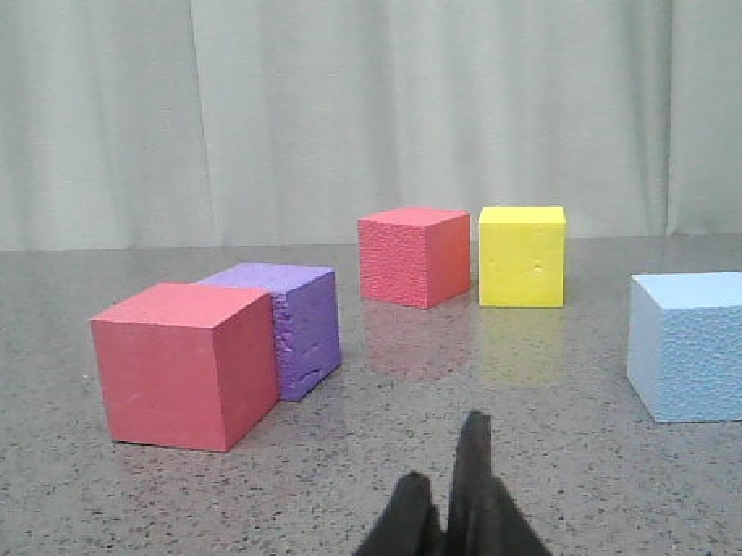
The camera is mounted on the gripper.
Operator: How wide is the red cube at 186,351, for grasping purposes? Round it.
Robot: I'd put it at 8 centimetres.
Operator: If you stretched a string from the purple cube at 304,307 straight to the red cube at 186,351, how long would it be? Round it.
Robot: It's about 8 centimetres.
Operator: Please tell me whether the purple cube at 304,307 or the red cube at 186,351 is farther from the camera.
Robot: the purple cube
